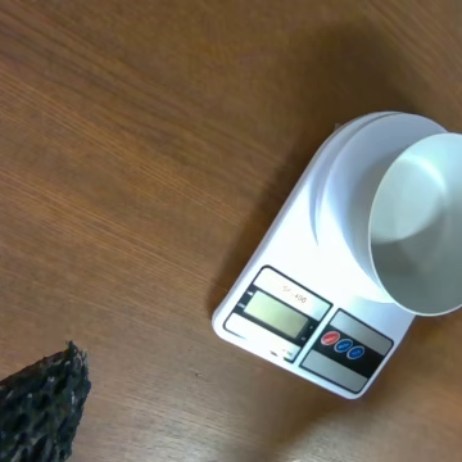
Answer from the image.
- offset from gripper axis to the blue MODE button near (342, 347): 4 centimetres right; 16 centimetres down
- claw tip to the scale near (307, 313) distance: 22 centimetres
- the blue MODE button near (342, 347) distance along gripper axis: 19 centimetres
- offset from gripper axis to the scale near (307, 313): 1 centimetre right; 12 centimetres down
